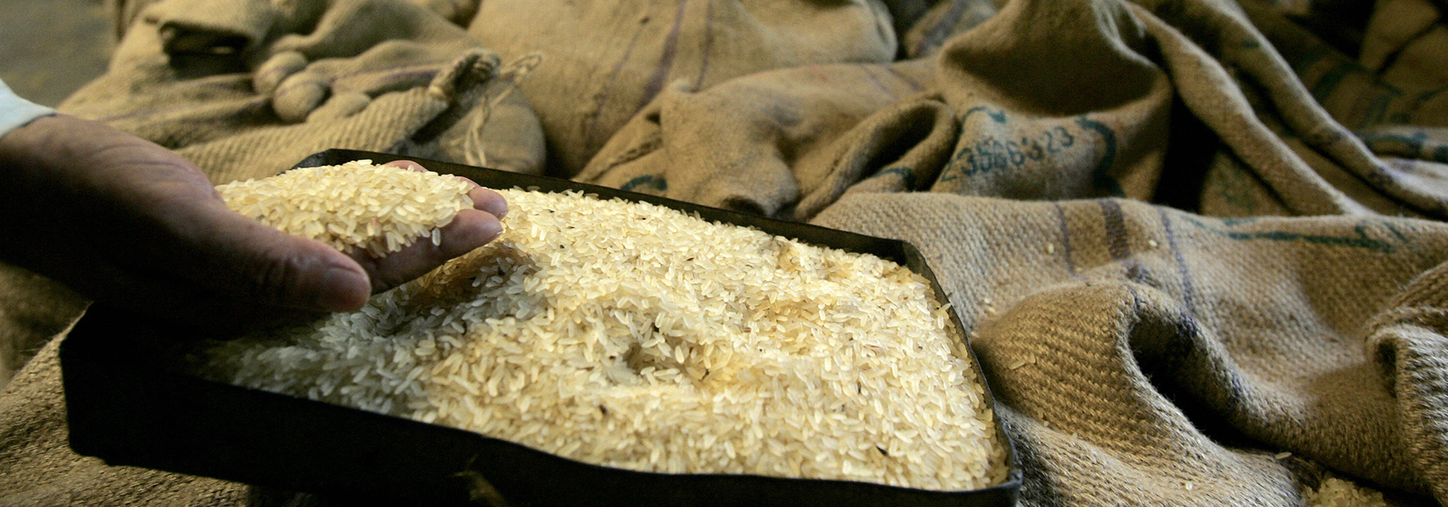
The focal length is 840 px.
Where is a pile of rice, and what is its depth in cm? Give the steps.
Location: (655, 352)
Edge pixels: (215, 347), (979, 381)
Size in pixels = sqrt((979 - 215)**2 + (381 - 347)**2) = 765 px
Actual size ~ 31.2 cm
Depth = focal length * actual size / size in pixels = 840 * 31.2 / 765 = 34.3 cm
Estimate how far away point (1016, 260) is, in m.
0.517
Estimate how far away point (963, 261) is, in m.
0.500
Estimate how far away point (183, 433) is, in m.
0.302
